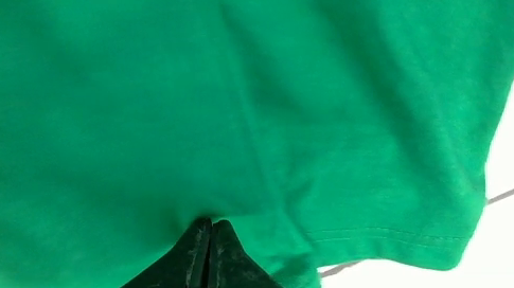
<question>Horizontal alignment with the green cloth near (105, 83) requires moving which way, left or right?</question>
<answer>left</answer>
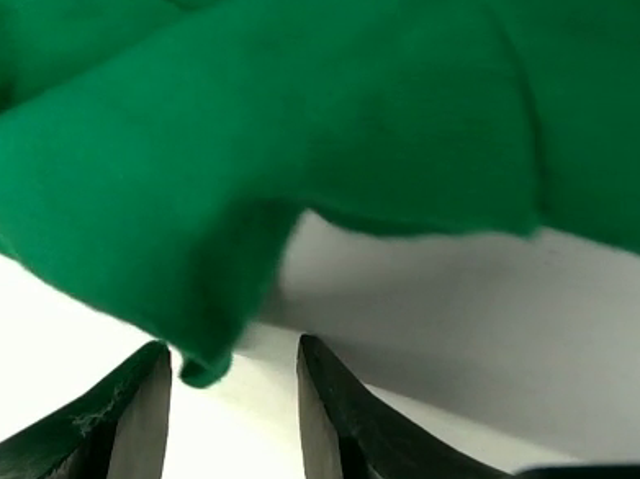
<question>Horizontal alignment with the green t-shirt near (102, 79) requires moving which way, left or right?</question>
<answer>left</answer>
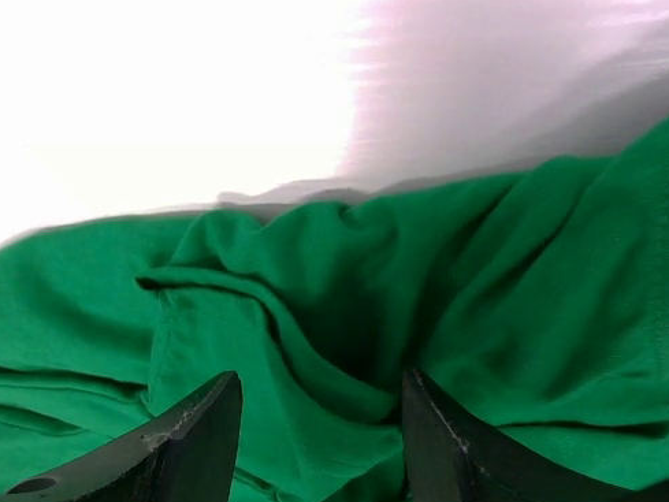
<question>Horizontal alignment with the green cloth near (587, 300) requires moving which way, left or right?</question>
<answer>right</answer>
